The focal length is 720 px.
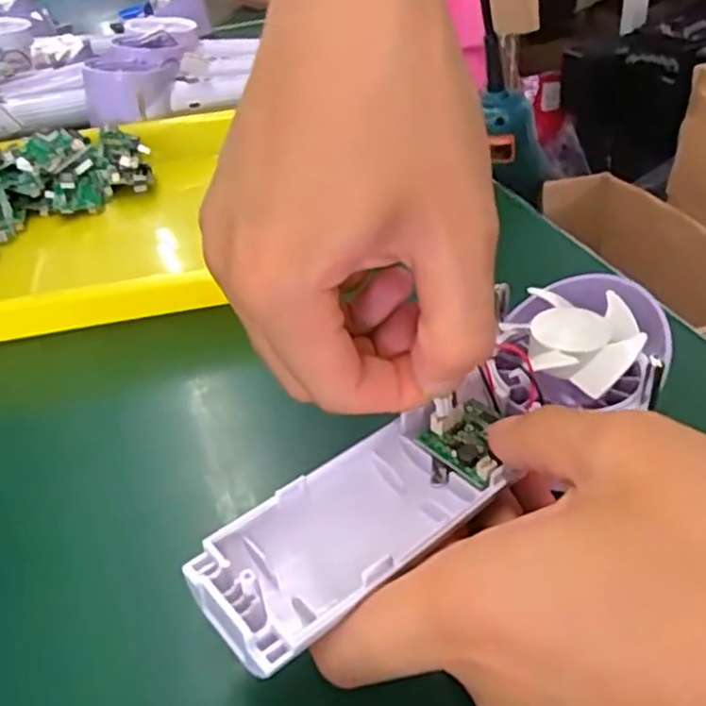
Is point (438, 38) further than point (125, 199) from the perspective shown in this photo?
No

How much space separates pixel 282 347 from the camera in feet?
0.638

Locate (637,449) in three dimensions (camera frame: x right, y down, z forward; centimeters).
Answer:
(6.4, 2.2, 16.0)

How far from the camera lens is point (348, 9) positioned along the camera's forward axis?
174 millimetres

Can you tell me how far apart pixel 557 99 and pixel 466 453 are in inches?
63.76

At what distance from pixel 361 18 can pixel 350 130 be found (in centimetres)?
2.7

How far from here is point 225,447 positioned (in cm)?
28.0

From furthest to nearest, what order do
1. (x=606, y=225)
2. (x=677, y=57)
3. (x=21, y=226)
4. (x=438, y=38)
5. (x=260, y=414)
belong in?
(x=677, y=57), (x=606, y=225), (x=21, y=226), (x=260, y=414), (x=438, y=38)

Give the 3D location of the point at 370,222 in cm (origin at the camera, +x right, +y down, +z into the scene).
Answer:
(0.4, -3.3, 18.1)

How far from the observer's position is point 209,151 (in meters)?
0.524

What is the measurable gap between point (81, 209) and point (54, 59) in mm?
275

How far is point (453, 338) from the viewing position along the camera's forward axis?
19.4 centimetres

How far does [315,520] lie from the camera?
21.3cm

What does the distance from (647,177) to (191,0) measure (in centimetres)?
95.1

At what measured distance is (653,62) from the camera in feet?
4.232

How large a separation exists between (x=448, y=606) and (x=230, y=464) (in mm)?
132

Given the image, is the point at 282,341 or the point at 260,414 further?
the point at 260,414

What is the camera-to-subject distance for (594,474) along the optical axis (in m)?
0.163

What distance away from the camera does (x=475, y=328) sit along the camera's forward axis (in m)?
0.194

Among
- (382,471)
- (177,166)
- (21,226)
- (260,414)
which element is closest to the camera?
(382,471)

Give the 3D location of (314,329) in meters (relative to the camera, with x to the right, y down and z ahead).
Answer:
(-0.010, -0.006, 0.192)

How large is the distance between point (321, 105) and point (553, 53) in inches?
89.25

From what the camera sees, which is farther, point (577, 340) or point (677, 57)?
point (677, 57)
